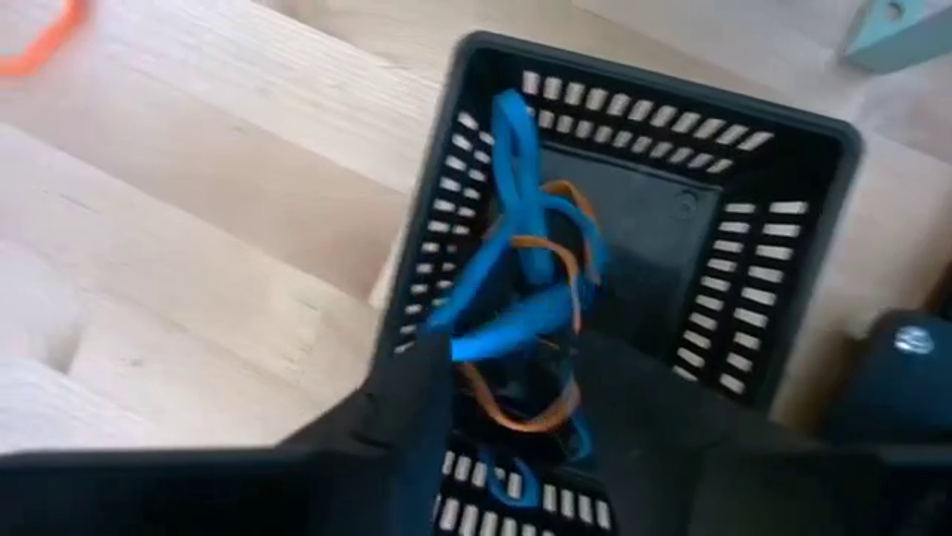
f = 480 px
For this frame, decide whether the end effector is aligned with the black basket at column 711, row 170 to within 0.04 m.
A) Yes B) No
B)
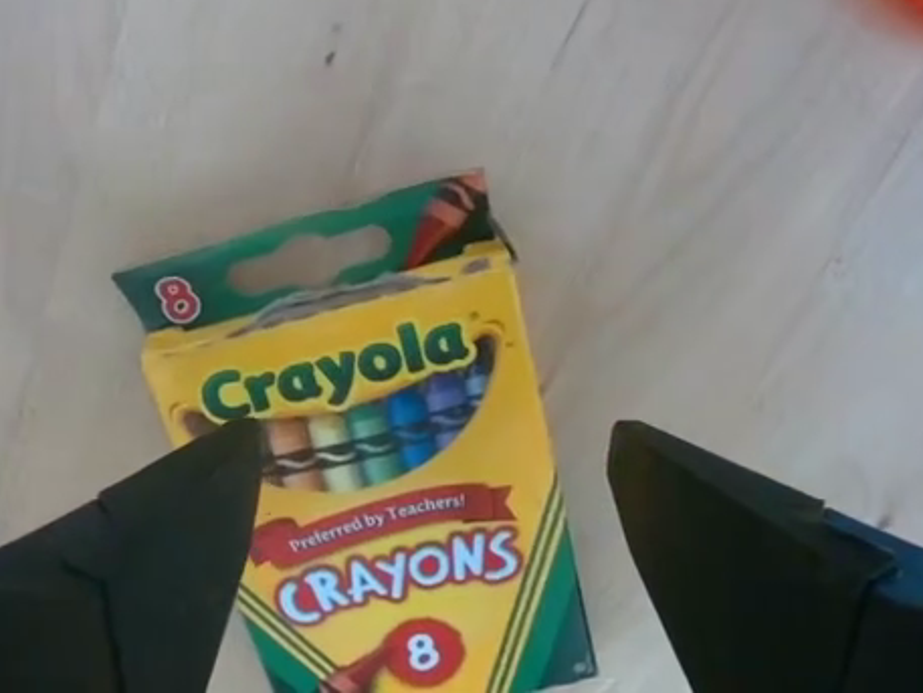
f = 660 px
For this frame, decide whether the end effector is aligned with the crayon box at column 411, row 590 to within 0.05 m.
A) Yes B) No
A)
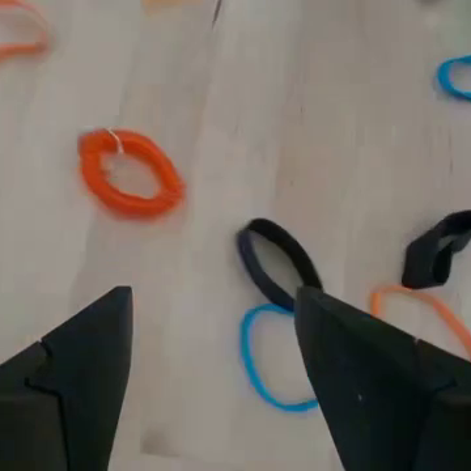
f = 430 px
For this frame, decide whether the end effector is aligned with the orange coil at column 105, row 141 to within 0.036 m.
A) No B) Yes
A)
